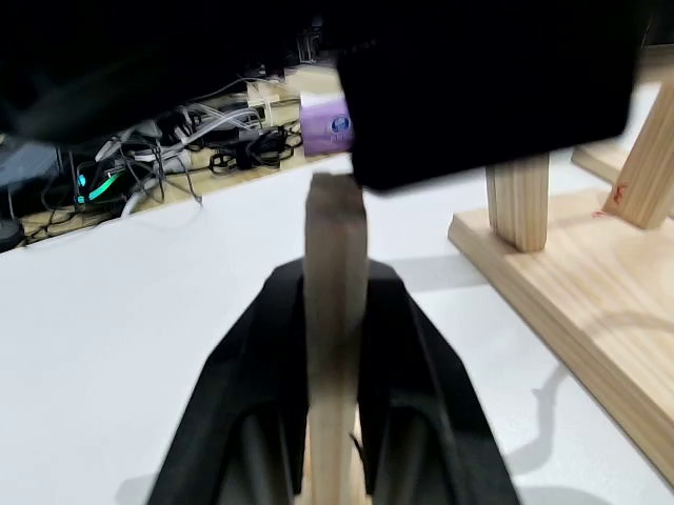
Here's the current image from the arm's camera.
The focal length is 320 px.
Looking through the camera, the spot at pixel column 115, row 473 is about 153 millimeters away.
Looking through the camera, the spot at pixel column 132, row 268 is about 287 millimeters away.
Looking through the camera, the spot at pixel column 481, row 217 is about 260 millimeters away.
Looking through the camera, the spot at pixel column 539, row 208 is about 207 millimeters away.
